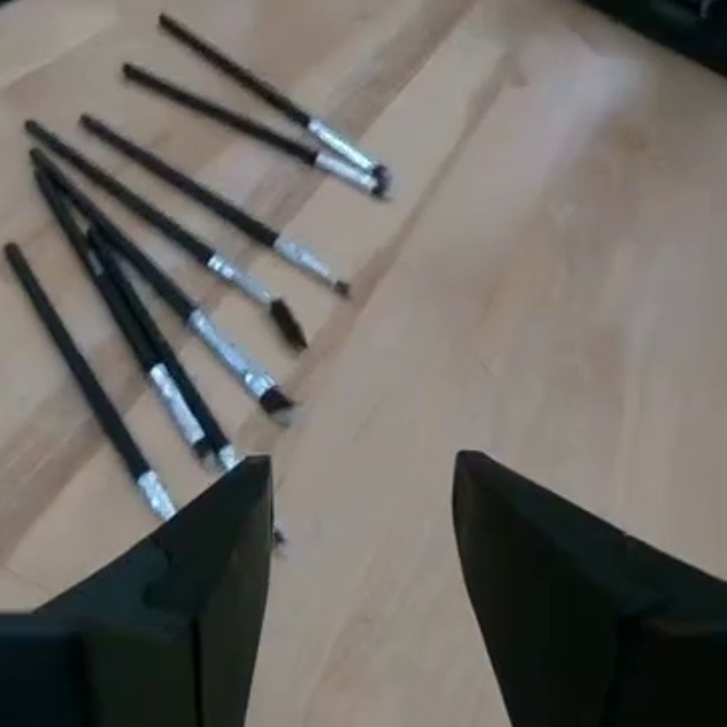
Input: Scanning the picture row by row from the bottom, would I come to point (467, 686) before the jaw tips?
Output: Yes.
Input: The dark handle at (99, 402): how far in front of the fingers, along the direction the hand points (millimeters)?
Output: About 102 mm.
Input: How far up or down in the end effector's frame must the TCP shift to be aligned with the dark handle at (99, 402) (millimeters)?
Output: The up/down move of the end effector in its own frame that lines it up with the dark handle at (99, 402) is 32 mm down.
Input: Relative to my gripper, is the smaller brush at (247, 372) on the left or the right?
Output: Confirmed: left.
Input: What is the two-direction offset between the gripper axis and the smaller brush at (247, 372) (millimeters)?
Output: Move 28 mm to the left and 29 mm down.
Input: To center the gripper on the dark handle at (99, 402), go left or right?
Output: I'm going with left.
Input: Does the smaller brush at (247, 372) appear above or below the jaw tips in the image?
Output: The smaller brush at (247, 372) appears above the jaw tips in the image.
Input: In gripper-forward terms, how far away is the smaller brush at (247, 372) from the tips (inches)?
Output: 5 in ahead.
